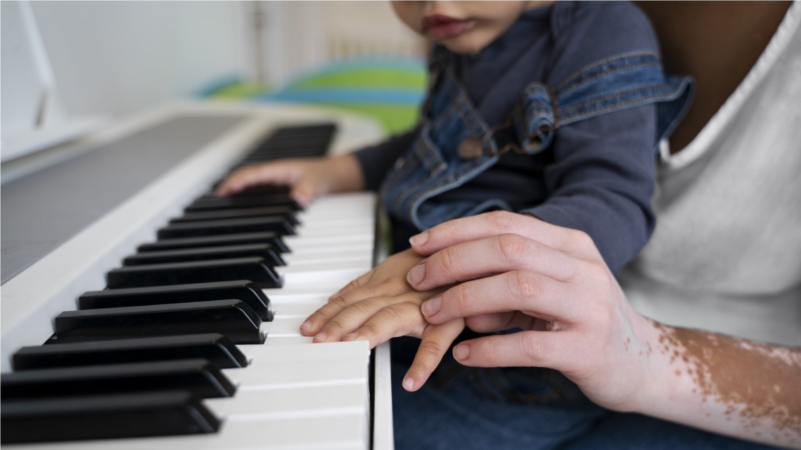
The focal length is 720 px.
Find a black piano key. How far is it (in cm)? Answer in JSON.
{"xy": [131, 352], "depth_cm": 26.6}
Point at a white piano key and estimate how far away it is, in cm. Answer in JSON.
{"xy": [291, 403], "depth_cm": 24.7}
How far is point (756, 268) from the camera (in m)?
0.395
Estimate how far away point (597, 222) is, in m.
0.344
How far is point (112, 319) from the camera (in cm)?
29.4
